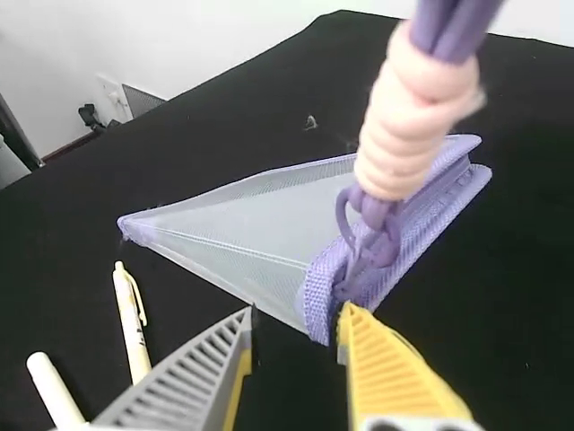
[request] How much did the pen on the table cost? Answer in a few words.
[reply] Can't tell from the photo.
[request] Camera distance of the pouch at (261, 225) in cm?
[reply] Maybe 26.4 centimetres.
[request] Which is the far one, the spot at pixel (301, 178) or the spot at pixel (253, 415)?
[reply] The more distant is the spot at pixel (301, 178).
[request] Which lies at the greater depth: the spot at pixel (539, 163) or the spot at pixel (461, 98)?
[reply] I think the spot at pixel (539, 163).
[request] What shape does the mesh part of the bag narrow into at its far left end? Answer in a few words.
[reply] A pointed corner.
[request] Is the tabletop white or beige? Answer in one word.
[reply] Black.
